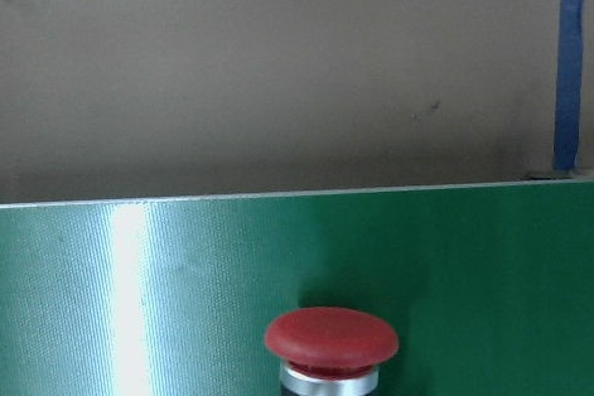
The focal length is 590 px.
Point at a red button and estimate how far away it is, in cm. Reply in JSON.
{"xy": [329, 341], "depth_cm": 17.1}
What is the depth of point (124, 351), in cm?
19.7
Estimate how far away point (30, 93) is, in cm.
25.3
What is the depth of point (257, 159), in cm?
25.4
